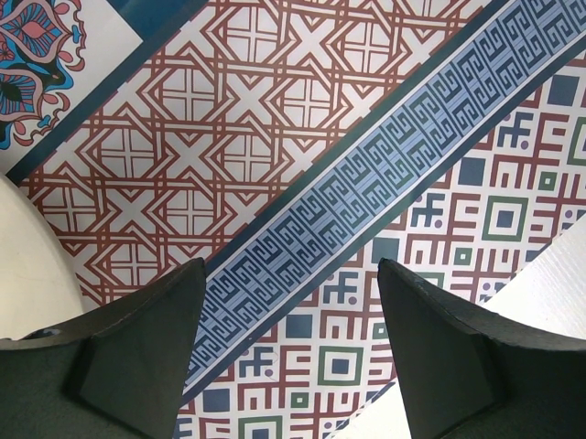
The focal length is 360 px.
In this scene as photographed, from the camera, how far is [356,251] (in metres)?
0.189

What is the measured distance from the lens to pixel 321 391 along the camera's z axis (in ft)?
0.678

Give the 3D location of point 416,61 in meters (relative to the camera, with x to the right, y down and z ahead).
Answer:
(0.058, -0.078, 0.171)

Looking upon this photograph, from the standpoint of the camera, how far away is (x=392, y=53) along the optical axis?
0.168 m

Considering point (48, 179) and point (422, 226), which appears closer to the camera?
point (48, 179)

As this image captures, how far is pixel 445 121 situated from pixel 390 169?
0.036m

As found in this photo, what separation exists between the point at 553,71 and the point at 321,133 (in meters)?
0.124

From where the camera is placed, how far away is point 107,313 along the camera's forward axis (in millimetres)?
89

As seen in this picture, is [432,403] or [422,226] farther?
[422,226]

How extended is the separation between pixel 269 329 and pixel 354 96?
127 mm

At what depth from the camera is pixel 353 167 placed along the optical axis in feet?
0.586

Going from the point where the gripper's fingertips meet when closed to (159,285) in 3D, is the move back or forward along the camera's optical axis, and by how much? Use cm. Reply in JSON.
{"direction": "back", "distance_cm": 4.0}

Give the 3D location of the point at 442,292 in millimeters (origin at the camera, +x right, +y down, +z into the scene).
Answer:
(43, 19, 104)

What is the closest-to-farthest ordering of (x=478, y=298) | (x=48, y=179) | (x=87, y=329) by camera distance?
(x=87, y=329)
(x=48, y=179)
(x=478, y=298)

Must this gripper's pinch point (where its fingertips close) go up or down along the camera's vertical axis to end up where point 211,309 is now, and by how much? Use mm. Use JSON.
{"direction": "down", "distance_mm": 26}

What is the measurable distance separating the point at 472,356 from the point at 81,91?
17.3cm

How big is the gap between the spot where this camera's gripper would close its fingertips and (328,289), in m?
0.050

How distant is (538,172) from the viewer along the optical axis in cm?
19.4

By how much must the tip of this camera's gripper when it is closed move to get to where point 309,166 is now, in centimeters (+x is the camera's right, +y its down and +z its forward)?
(0.9, -4.5, 2.6)

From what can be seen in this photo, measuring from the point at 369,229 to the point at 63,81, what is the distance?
0.510 ft

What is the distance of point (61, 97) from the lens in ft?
0.500

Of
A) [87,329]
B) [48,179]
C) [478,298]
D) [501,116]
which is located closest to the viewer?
[87,329]

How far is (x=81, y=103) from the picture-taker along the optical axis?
6.07 inches

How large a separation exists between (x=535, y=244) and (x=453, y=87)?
103 millimetres

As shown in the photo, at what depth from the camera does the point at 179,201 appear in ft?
0.558

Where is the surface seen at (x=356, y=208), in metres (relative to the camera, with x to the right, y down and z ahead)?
(0.031, -0.009, 0.184)
